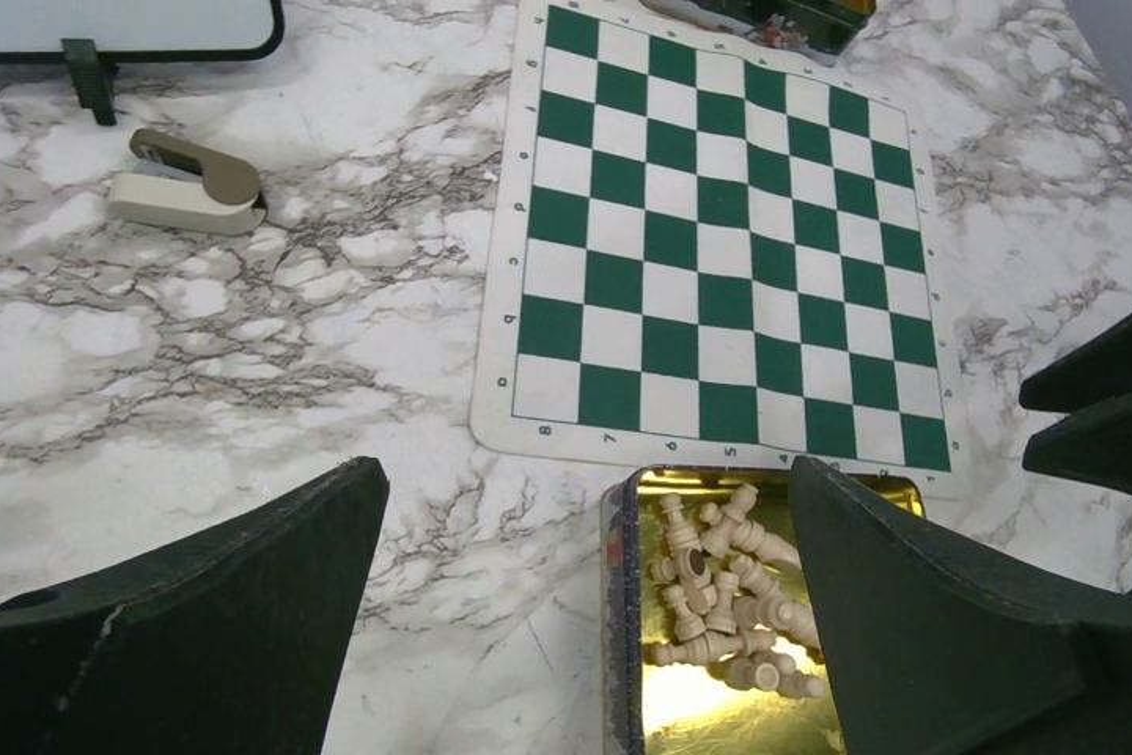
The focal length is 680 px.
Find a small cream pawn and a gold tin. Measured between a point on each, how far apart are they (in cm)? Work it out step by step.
Small cream pawn: pixel (687, 629), depth ≈ 34.6 cm
Gold tin: pixel (678, 714), depth ≈ 34.8 cm
Gap in the image plane ≈ 4.5 cm
Depth gap = 34.8 - 34.6 = 0.2 cm
Distance = √(gap in the image plane² + depth gap²) = √(4.5² + 0.2²) = 4.5 cm
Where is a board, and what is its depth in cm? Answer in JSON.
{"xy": [716, 321], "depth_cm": 43.0}
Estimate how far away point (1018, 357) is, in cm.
50.7
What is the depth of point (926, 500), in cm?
44.0
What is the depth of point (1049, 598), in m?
0.071
